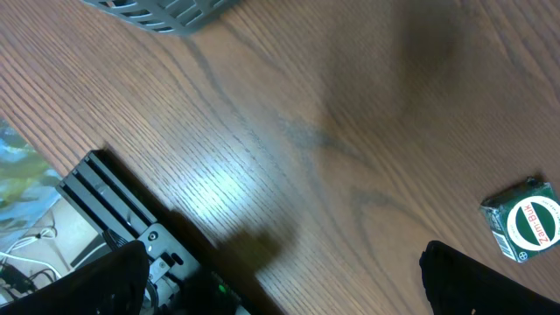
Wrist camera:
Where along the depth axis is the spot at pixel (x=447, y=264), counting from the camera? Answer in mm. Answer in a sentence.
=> From the lens, the spot at pixel (x=447, y=264) is about 81 millimetres away.
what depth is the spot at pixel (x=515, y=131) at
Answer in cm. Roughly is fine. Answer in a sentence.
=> The distance between the lens and the spot at pixel (x=515, y=131) is 30 centimetres.
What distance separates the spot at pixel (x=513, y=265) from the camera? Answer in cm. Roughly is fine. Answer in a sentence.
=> In this image, the depth of the spot at pixel (x=513, y=265) is roughly 31 centimetres.
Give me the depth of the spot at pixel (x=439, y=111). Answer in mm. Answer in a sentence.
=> The distance between the lens and the spot at pixel (x=439, y=111) is 306 millimetres.
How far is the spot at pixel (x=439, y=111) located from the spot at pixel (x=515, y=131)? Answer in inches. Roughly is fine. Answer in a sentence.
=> The 3D distance between the spot at pixel (x=439, y=111) and the spot at pixel (x=515, y=131) comes to 3 inches.
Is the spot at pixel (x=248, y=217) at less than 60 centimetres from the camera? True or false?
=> True
